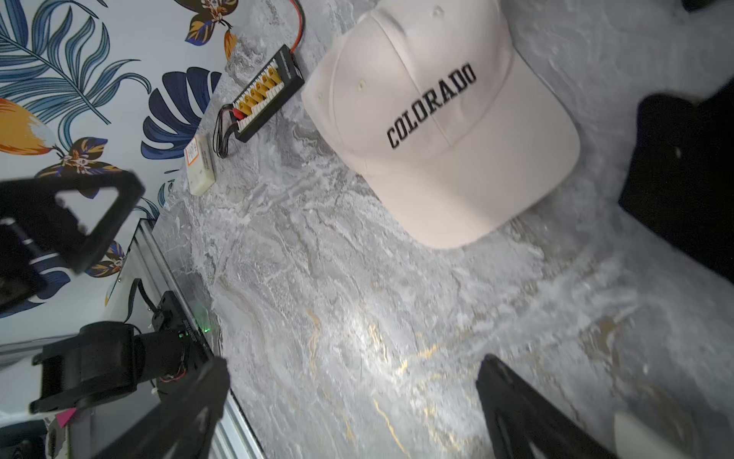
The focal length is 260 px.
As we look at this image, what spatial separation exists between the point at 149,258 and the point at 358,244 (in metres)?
0.48

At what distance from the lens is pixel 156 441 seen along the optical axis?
0.06 metres

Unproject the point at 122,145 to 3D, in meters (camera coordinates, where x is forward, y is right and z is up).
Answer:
(0.476, -0.434, 0.137)

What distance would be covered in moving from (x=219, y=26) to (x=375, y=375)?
0.61 m

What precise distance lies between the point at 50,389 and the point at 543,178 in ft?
1.74

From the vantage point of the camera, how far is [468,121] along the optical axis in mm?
229

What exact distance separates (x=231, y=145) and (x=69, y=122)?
25.7 cm

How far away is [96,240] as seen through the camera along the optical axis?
0.18 m

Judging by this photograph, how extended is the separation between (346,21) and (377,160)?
0.22 meters

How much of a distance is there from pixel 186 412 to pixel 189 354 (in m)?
0.41

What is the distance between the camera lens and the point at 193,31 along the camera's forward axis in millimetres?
471

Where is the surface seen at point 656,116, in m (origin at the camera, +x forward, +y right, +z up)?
(0.161, 0.190, 0.064)

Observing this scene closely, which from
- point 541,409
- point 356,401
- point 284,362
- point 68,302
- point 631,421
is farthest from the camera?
point 68,302

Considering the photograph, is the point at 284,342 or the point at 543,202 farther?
the point at 284,342

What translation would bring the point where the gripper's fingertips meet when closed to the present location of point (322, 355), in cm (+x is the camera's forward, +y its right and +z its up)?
(19.5, -3.9, -8.7)

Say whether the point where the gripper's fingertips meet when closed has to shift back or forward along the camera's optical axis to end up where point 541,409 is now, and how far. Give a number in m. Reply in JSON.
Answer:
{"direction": "back", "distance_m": 0.028}

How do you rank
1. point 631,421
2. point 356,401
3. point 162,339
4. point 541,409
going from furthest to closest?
point 162,339
point 356,401
point 631,421
point 541,409

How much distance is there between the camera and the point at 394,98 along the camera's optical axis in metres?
0.21

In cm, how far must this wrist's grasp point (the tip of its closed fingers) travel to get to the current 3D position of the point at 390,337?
17.2

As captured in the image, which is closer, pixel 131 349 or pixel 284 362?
pixel 284 362

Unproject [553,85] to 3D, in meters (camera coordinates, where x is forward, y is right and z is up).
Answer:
(0.217, 0.167, 0.110)

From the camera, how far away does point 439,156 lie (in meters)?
0.25

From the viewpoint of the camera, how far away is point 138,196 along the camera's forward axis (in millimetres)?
180

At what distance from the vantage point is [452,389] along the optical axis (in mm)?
222

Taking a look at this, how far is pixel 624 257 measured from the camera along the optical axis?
0.597 feet

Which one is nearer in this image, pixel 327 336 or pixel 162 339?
pixel 327 336

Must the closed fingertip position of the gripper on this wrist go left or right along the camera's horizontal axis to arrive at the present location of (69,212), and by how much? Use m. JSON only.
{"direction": "left", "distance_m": 0.201}
